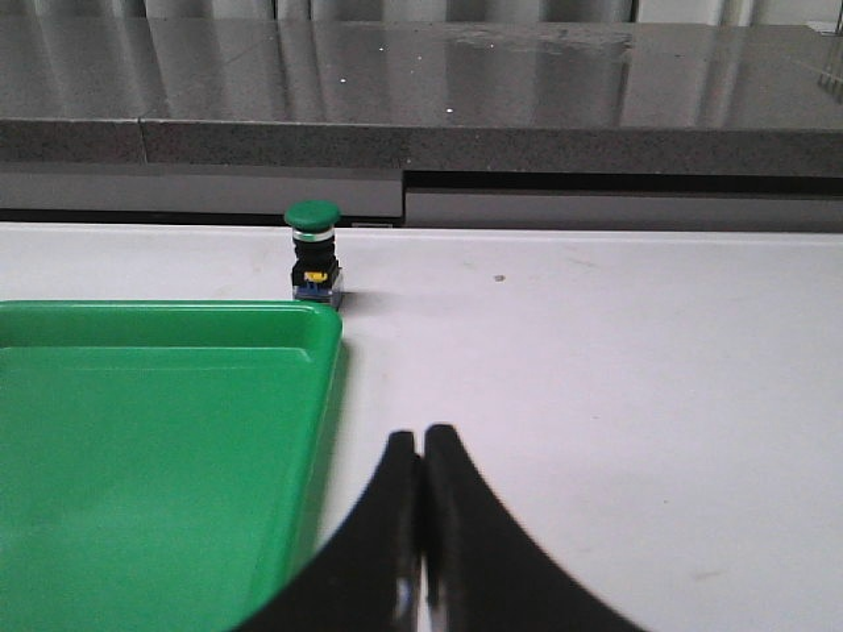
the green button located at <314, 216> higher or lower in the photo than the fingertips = higher
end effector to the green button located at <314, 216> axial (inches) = 13
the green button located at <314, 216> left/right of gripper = left
